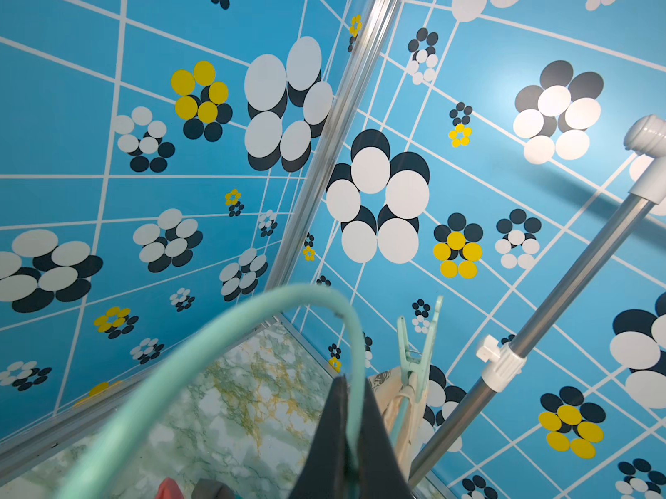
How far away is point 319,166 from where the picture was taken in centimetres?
62.1

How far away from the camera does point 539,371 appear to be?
487 millimetres

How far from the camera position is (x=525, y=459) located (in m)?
0.53

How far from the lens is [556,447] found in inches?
19.51

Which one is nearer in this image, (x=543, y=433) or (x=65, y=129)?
(x=65, y=129)

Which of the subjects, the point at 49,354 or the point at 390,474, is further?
the point at 49,354

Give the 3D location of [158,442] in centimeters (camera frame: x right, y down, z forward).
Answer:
(-27.8, 28.9, 47.7)

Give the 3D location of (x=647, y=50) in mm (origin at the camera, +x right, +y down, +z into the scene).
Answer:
(426, -252, 344)

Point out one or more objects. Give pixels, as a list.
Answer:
- thin mint-green hanger (191, 375)

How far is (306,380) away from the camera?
67.2cm

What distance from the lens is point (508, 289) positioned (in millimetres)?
492

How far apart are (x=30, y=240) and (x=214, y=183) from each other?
219 millimetres

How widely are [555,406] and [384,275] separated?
36.5cm

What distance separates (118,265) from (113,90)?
0.23 meters

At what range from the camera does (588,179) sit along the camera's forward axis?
1.322 ft

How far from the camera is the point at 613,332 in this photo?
1.377ft

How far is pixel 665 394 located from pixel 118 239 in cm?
81.5

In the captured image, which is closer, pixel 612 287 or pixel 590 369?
pixel 612 287
